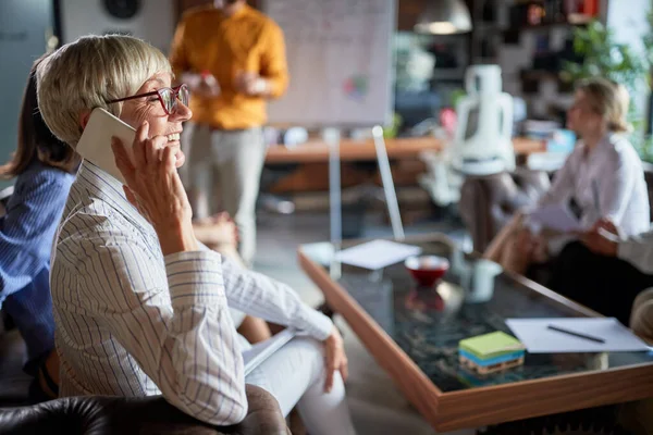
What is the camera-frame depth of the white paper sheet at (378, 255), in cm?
243.6
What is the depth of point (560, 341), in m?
1.623
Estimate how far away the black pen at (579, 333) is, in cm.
162.5
